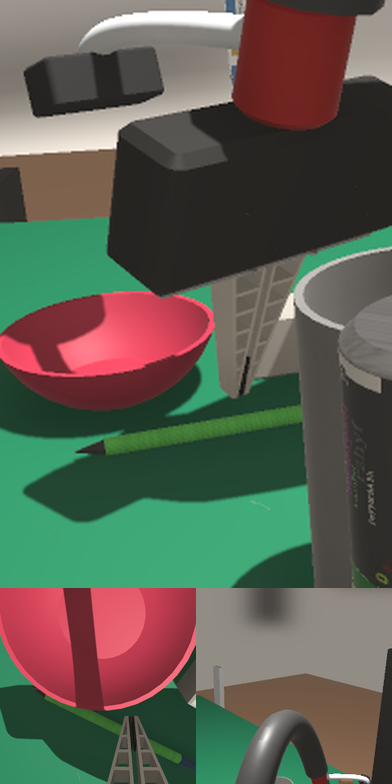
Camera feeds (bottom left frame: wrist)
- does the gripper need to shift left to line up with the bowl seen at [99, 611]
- yes
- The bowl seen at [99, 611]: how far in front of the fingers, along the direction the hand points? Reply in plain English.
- Looking down the gripper's axis, the fingertips are behind the bowl seen at [99, 611] by 31 millimetres.
